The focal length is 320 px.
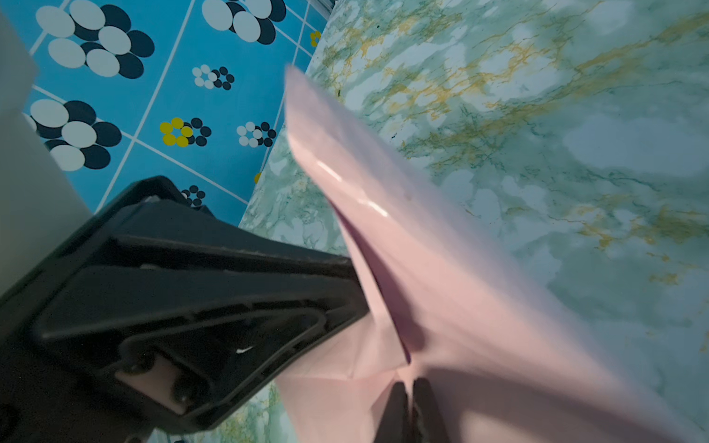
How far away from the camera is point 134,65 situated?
0.558 meters

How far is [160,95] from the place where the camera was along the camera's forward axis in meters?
0.583

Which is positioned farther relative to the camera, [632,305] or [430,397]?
[632,305]

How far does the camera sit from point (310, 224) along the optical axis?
0.427 metres

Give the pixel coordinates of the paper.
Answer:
(470, 295)

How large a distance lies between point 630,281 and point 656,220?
3.6cm

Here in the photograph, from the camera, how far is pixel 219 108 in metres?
0.629

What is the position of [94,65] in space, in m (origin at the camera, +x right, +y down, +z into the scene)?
(-0.373, -0.215, 0.537)

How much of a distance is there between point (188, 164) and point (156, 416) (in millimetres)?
574

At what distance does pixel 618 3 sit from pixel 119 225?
0.324 metres

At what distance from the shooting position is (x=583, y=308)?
0.166m

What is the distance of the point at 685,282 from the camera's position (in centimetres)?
13.4

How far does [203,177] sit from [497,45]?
21.71 inches

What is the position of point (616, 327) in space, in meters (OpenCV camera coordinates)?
(0.146, 0.056, 0.151)

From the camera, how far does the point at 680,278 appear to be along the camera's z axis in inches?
5.34

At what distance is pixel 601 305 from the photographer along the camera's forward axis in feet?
0.522

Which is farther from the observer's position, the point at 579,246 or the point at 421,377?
the point at 579,246

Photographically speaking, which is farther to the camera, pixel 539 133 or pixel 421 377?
pixel 539 133
